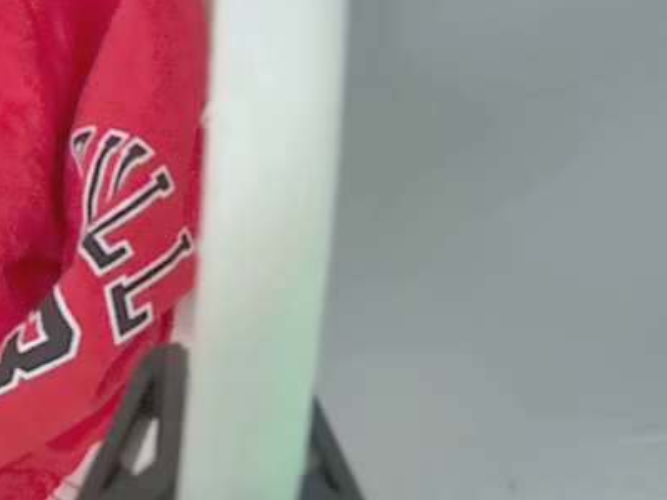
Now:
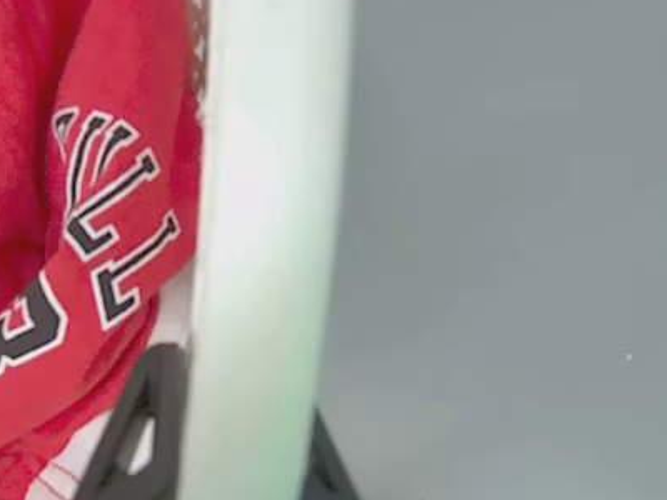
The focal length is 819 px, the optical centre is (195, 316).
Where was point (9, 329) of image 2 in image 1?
moved
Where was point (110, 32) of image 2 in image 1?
moved
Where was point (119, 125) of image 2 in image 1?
moved
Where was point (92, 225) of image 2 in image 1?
moved
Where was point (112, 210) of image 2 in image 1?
moved
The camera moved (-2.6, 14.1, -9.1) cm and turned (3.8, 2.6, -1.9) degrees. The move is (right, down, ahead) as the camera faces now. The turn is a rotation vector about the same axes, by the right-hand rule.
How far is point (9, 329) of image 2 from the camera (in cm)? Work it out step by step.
Same point in image 1: it moved, so can't triangulate
Estimated depth ≈ 15.7 cm
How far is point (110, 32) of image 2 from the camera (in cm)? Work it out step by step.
Same point in image 1: it moved, so can't triangulate
Estimated depth ≈ 17.3 cm
